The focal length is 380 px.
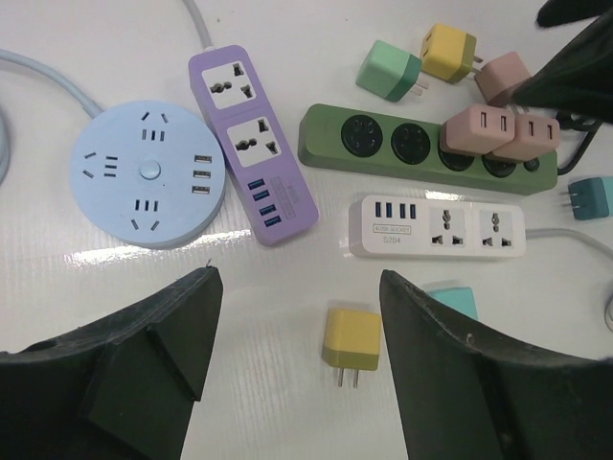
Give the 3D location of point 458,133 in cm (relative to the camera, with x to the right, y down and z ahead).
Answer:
(11.8, -8.0, 29.8)

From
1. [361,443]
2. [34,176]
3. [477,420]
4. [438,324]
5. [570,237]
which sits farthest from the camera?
[570,237]

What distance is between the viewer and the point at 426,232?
0.314 metres

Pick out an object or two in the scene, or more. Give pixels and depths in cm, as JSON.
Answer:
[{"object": "round blue socket hub", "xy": [148, 178], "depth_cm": 27.0}, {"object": "white strip", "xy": [436, 226], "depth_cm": 31.7}, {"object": "purple strip", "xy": [255, 144], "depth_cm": 29.4}, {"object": "loose pink plug", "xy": [503, 77], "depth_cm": 35.9}, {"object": "green power strip", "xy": [382, 144], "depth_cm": 31.8}]

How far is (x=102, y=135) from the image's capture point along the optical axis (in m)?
0.267

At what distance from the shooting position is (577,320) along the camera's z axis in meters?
0.373

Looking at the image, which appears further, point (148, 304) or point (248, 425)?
point (248, 425)

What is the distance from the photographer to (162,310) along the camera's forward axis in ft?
0.317

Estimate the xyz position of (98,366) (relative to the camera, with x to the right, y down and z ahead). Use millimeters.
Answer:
(-38, 24, 66)

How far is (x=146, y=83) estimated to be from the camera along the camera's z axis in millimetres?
306

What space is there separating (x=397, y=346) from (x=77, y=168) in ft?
0.830

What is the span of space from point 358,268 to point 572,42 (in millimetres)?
210

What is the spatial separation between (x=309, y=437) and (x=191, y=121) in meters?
0.266

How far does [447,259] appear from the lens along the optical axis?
1.104 feet

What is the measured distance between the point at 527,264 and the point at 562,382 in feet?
1.229

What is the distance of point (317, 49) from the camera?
1.136 ft

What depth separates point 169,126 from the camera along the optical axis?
0.278 m

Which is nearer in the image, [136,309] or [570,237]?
[136,309]
